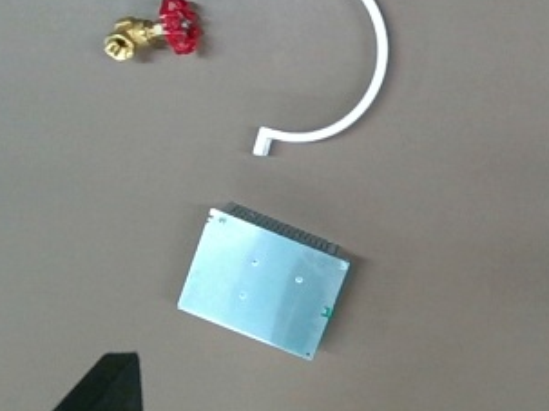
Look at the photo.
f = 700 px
The point at (455,17) has a depth from the camera of 58.4 cm.
The camera sees the point at (223,98) at a depth of 64.6 cm.
The camera's distance to the point at (35,386) comes out to 75.0 cm.
Judging by eye, the point at (406,330) is 65.6 cm from the camera.
The 3D distance between the point at (410,241) and the point at (455,17) comes to 20.6 cm.
The z-distance from the camera to the point at (236,9) is 62.5 cm.
The picture puts the point at (122,201) at a depth of 68.8 cm.
